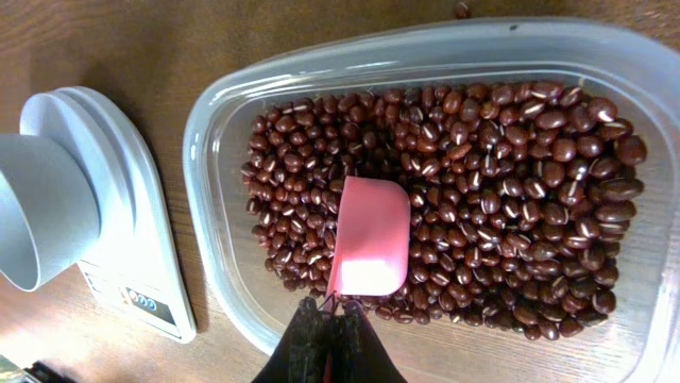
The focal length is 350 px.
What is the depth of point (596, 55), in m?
0.075
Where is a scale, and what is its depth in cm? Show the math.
Position in the image: (129, 265)
Edge pixels: (61, 89), (170, 337)
Size in pixels = sqrt((170 - 61)**2 + (337 - 89)**2) = 271 px
True size ~ 22.5 cm
Depth = focal length * true size / size in pixels = 350 * 22.5 / 271 = 29.1 cm
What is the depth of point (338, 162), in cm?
13.2
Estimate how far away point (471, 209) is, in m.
0.120
